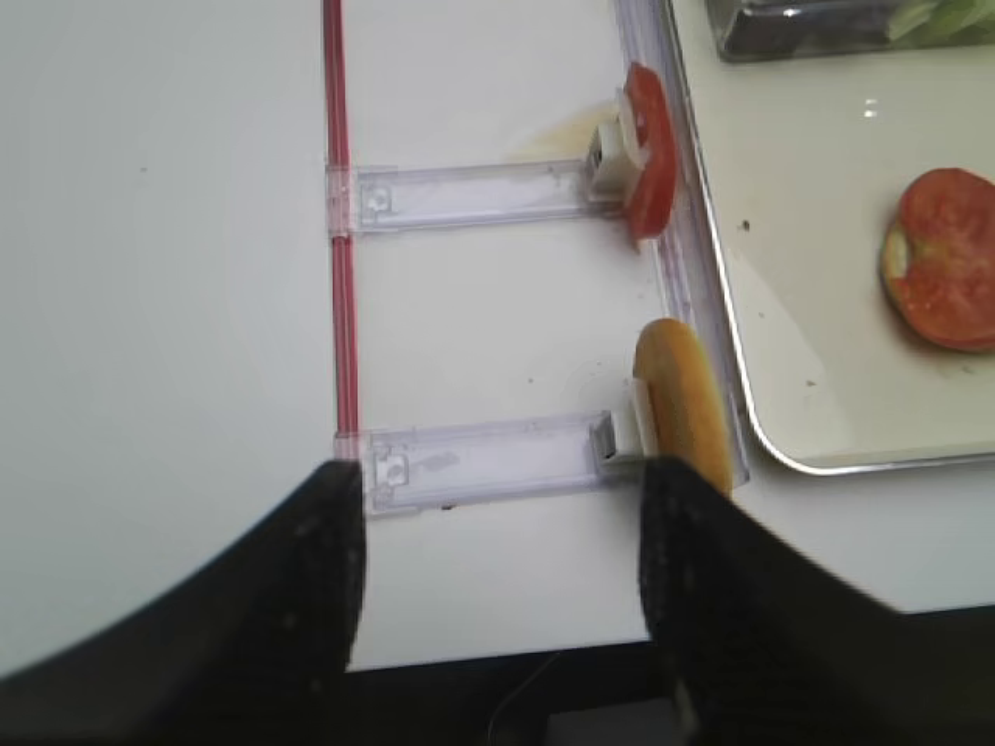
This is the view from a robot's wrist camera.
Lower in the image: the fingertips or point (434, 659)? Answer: point (434, 659)
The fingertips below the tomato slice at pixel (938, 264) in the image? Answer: yes
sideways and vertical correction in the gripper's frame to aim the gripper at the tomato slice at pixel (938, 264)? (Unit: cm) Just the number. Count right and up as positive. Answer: (+21.5, -3.4)
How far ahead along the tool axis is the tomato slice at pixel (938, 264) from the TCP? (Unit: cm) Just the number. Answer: 25.5
